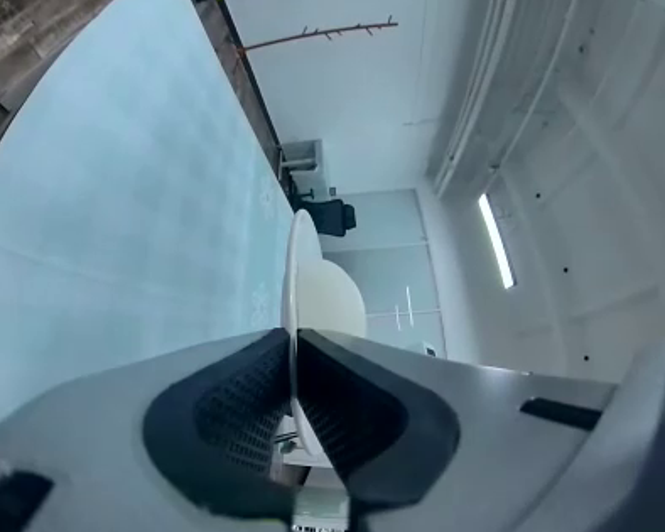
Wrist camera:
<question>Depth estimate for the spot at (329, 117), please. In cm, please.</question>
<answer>318.6 cm</answer>
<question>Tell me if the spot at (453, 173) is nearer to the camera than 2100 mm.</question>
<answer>no</answer>
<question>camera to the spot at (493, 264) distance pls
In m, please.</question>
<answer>4.002 m</answer>
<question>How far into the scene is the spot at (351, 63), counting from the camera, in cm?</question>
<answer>240.1 cm</answer>
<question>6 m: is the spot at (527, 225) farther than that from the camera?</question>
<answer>no</answer>
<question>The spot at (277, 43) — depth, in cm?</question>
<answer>201.9 cm</answer>
